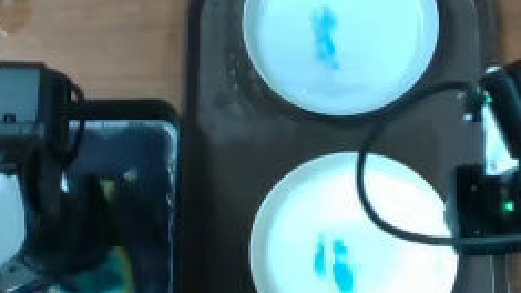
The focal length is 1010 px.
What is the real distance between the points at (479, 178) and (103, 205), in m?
0.300
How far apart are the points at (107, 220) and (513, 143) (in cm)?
33.6
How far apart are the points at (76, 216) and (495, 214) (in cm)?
31.6
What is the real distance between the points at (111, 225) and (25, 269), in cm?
7.5
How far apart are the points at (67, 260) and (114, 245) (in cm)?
3.8
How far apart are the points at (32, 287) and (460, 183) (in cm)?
34.6
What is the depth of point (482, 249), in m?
0.723
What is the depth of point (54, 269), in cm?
79.7
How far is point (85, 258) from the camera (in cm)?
79.9
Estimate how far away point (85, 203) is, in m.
0.811
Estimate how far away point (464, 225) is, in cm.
72.2
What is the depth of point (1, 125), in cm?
69.9
